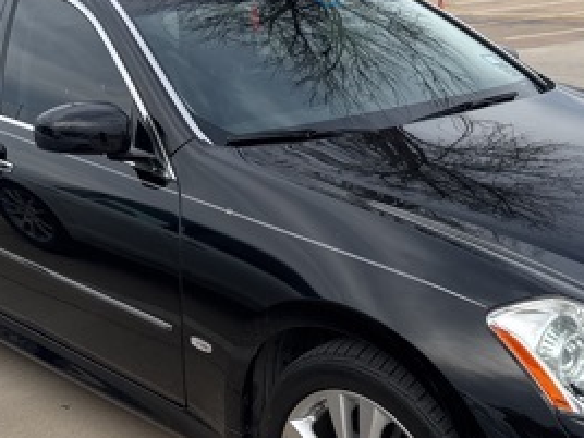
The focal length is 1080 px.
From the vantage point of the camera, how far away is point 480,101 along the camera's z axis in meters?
3.62

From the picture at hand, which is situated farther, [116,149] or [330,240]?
[116,149]

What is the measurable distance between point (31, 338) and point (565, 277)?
216cm

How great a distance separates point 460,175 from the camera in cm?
285

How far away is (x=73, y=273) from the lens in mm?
3492

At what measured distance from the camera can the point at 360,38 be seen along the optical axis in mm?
3814

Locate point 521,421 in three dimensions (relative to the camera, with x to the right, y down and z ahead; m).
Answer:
(0.47, 0.42, 2.23)

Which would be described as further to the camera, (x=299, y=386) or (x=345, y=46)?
(x=345, y=46)

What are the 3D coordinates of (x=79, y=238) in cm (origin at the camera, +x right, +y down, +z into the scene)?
(-67, 6, 343)

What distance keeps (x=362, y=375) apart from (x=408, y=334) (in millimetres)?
168

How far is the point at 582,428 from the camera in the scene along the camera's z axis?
2.17 m

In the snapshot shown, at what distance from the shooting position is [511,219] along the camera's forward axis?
8.47 feet

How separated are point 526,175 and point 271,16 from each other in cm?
126

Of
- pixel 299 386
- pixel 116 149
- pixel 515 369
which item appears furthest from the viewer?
pixel 116 149

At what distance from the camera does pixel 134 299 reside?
323 centimetres

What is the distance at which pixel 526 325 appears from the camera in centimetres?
229

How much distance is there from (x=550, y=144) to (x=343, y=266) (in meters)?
0.94

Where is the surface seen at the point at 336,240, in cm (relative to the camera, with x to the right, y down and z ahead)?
(11, 5, 262)

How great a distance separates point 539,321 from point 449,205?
45cm

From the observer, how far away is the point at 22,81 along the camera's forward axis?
3890 millimetres

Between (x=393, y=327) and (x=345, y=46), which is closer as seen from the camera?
(x=393, y=327)

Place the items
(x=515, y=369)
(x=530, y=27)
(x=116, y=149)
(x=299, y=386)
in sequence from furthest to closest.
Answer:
(x=530, y=27)
(x=116, y=149)
(x=299, y=386)
(x=515, y=369)

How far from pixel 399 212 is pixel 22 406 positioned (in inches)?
81.8
